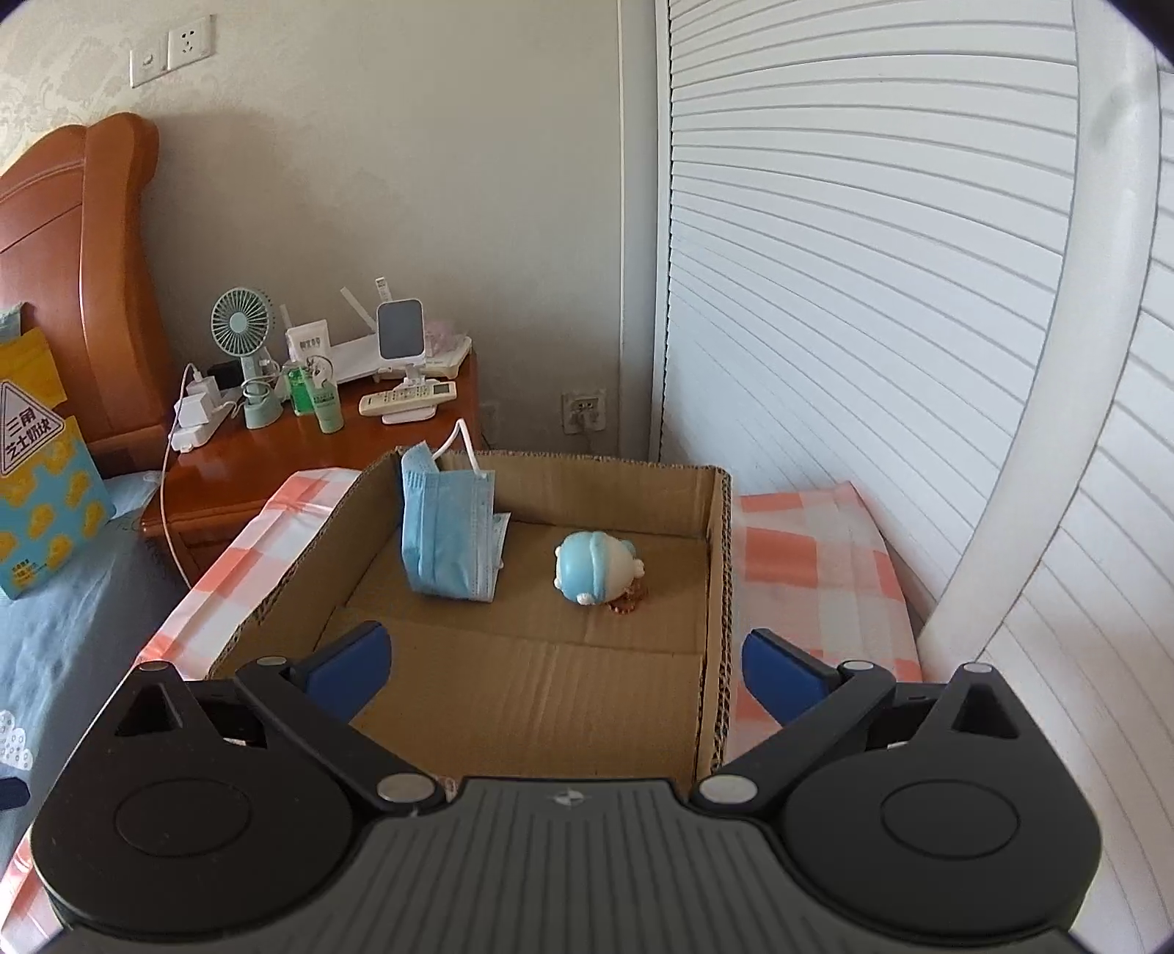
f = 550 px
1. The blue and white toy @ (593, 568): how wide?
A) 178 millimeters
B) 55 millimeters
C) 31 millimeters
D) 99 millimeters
B) 55 millimeters
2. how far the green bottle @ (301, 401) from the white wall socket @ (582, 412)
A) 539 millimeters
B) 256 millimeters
A) 539 millimeters
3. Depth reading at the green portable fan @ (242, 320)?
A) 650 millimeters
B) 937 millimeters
A) 650 millimeters
